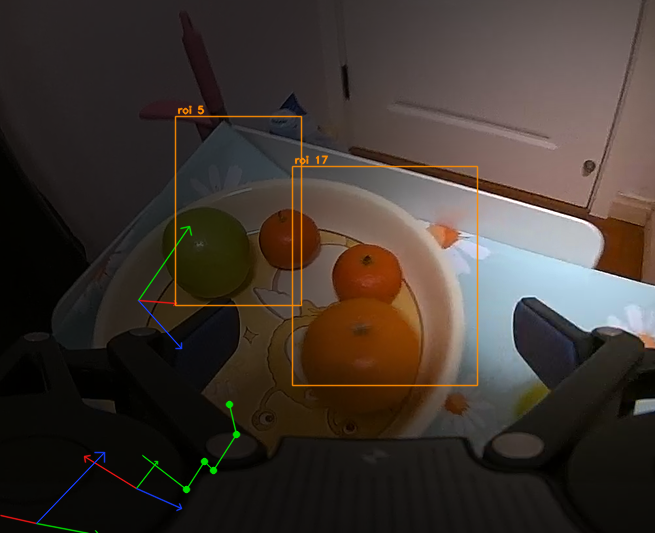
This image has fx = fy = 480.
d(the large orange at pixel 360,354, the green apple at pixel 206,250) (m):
0.11
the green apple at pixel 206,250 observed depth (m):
0.26
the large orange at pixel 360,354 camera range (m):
0.21
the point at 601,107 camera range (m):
1.00
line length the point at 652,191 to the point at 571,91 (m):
0.39
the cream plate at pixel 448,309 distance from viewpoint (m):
0.24
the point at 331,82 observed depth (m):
1.36
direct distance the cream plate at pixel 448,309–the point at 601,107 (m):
1.05
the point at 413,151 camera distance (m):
1.43
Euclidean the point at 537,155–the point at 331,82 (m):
0.63
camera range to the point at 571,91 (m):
1.02
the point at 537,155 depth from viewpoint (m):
1.22
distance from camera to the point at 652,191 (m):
1.10
